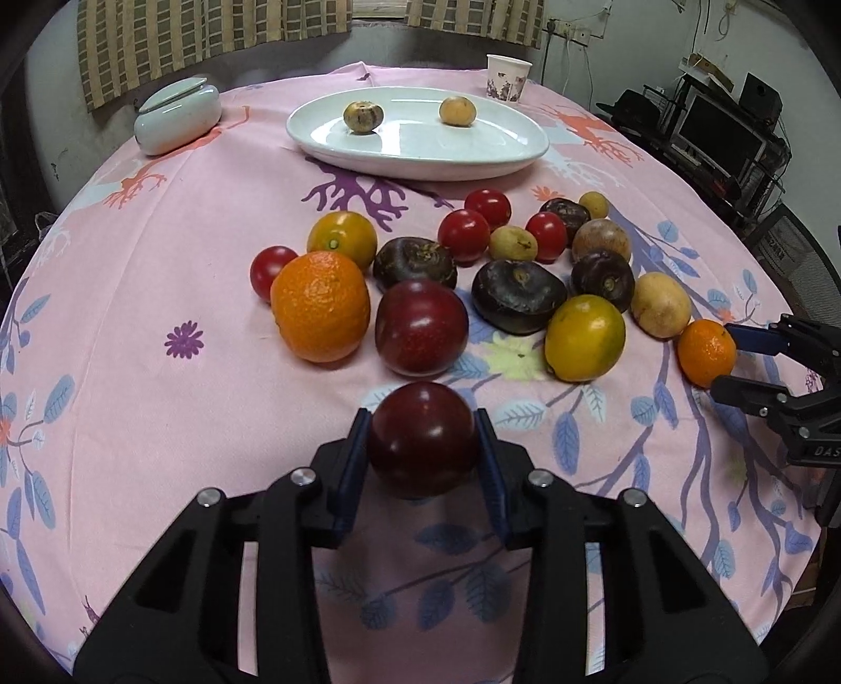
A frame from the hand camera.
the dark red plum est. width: 4 cm.
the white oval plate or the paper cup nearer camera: The white oval plate.
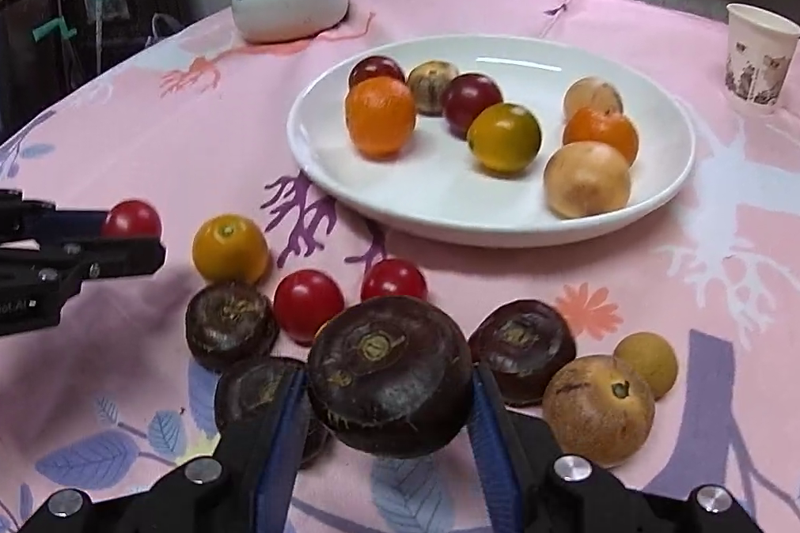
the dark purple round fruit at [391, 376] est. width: 4 cm.
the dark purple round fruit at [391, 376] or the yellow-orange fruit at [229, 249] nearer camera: The dark purple round fruit.
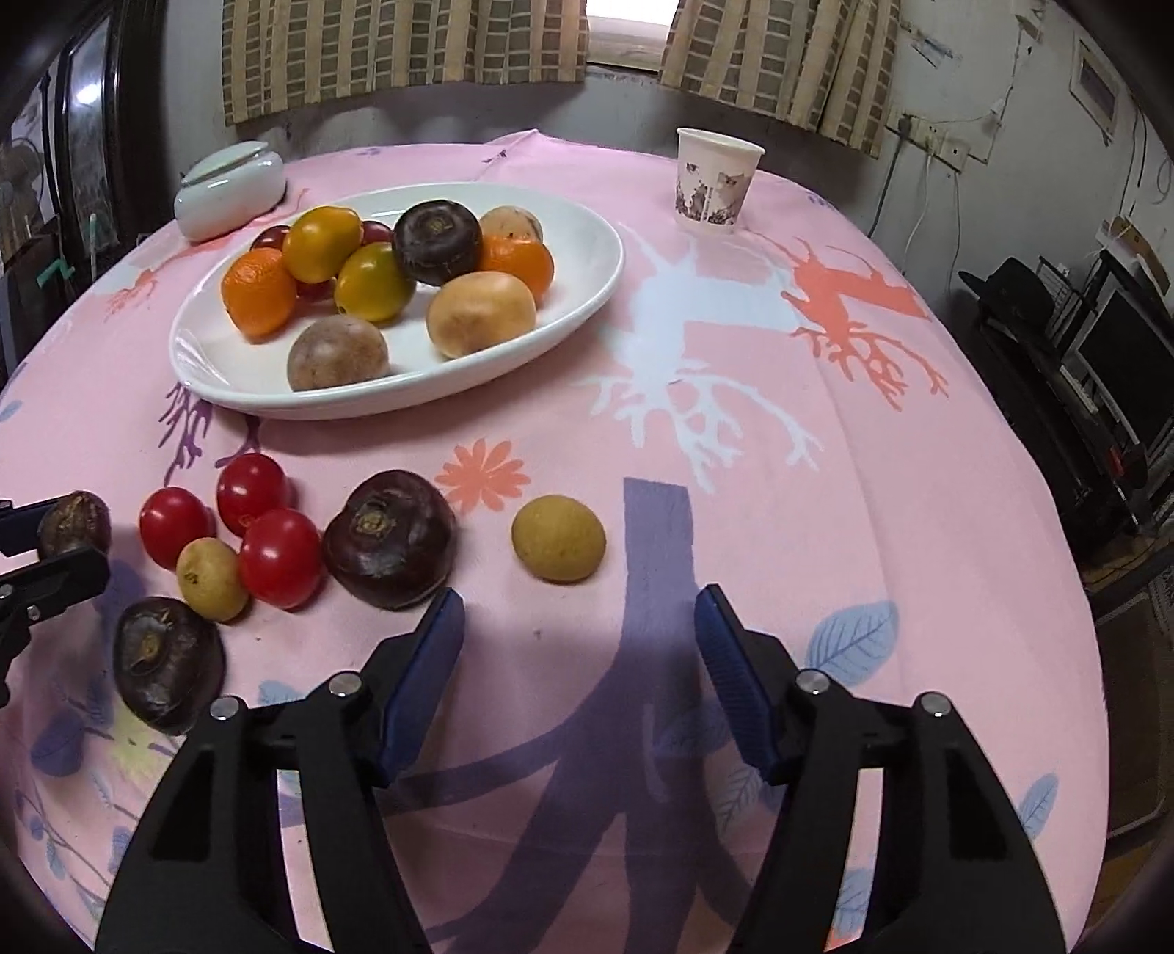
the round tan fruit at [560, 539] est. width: 3 cm.
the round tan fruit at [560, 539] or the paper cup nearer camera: The round tan fruit.
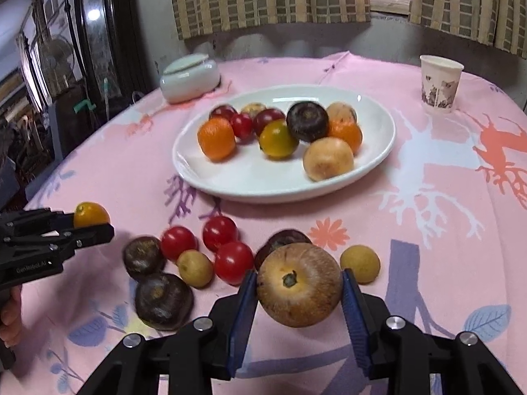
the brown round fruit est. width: 4 cm.
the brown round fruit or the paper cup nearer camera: The brown round fruit.
